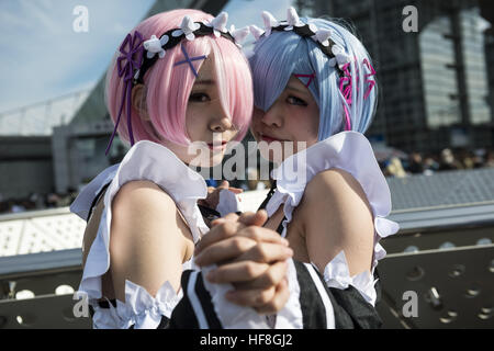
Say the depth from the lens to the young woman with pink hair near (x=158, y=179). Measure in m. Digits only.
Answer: 1.058
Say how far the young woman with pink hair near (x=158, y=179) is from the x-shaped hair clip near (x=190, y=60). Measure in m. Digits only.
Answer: 0.221
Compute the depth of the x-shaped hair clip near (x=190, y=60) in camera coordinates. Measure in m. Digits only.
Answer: 1.155
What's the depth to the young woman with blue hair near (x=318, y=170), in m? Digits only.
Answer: 1.095
